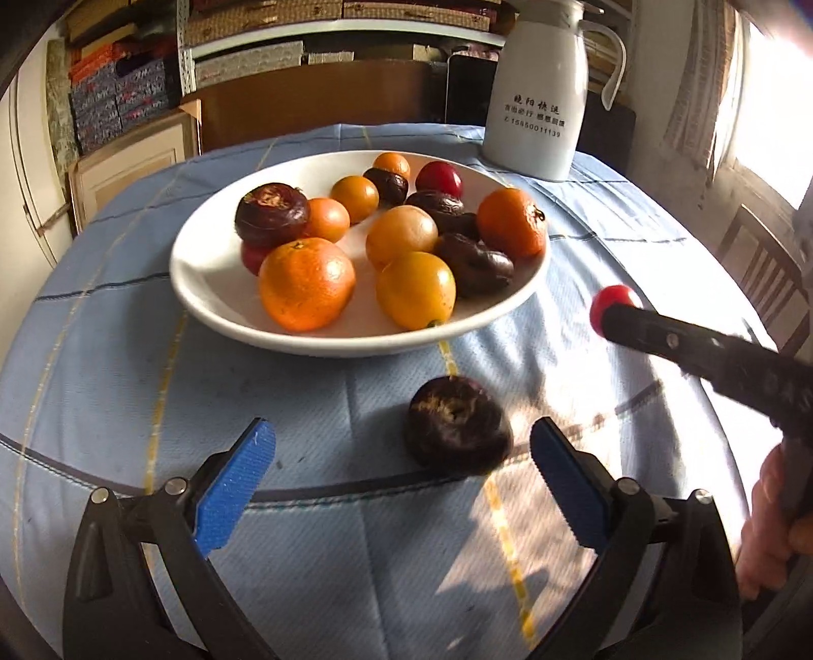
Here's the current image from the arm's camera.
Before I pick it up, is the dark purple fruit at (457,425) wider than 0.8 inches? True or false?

True.

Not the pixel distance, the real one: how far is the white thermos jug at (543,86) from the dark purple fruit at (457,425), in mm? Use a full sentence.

The actual distance between the white thermos jug at (543,86) and the dark purple fruit at (457,425) is close to 412 millimetres.

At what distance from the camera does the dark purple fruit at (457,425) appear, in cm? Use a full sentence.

The z-distance from the camera to the dark purple fruit at (457,425) is 11.2 centimetres.

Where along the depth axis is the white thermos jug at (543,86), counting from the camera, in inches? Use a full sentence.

Measured from the camera, the white thermos jug at (543,86) is 10.6 inches away.

